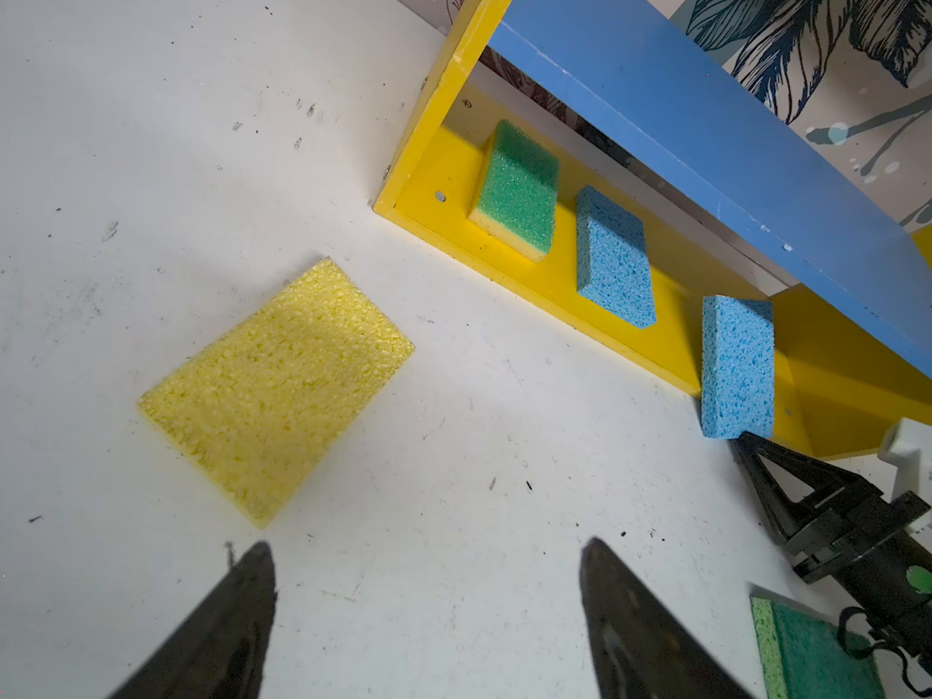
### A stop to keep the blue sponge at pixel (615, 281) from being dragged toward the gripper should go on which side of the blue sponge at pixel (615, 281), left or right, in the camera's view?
left

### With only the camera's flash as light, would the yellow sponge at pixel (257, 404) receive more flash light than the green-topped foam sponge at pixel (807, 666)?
yes

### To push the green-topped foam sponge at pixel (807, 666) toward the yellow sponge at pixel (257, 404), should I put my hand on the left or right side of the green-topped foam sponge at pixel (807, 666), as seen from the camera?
right

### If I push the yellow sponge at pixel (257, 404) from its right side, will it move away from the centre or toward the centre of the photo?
away from the centre

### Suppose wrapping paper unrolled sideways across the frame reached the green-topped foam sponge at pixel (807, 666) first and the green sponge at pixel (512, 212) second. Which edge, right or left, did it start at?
right

